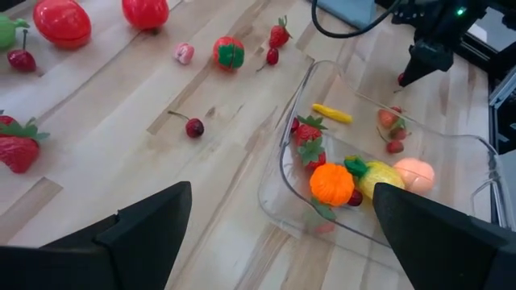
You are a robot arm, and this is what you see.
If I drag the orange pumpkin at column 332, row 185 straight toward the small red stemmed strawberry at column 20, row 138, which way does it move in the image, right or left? left
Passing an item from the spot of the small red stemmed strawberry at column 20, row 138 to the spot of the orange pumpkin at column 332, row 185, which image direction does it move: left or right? right
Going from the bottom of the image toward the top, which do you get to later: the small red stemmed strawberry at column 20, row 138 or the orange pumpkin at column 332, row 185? the small red stemmed strawberry
